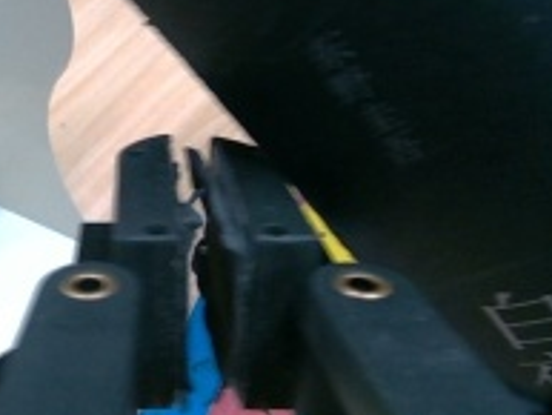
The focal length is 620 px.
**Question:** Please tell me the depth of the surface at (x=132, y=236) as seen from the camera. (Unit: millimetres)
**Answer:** It's 81 mm away.

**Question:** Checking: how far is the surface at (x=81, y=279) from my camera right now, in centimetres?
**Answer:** The camera is 7.2 cm from the surface at (x=81, y=279).

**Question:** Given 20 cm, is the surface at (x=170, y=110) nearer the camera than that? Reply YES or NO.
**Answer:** NO

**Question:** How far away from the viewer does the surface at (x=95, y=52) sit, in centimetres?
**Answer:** It's about 45.3 cm away.

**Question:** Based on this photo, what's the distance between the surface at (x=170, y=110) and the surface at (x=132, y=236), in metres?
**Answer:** Straight line: 0.335 m.

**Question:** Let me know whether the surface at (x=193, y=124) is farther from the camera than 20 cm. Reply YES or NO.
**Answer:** YES

